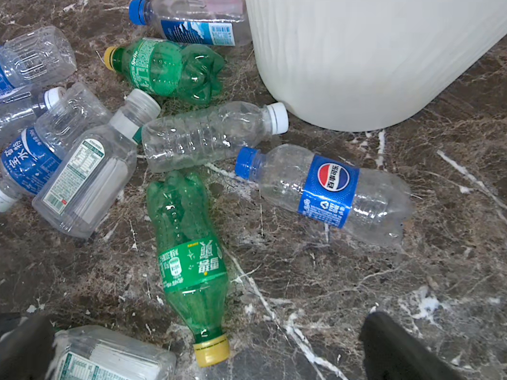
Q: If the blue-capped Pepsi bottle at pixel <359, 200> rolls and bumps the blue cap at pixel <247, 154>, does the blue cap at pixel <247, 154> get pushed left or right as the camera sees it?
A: Left
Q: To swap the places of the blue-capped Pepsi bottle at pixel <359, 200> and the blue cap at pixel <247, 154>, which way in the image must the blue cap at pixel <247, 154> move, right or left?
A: Right
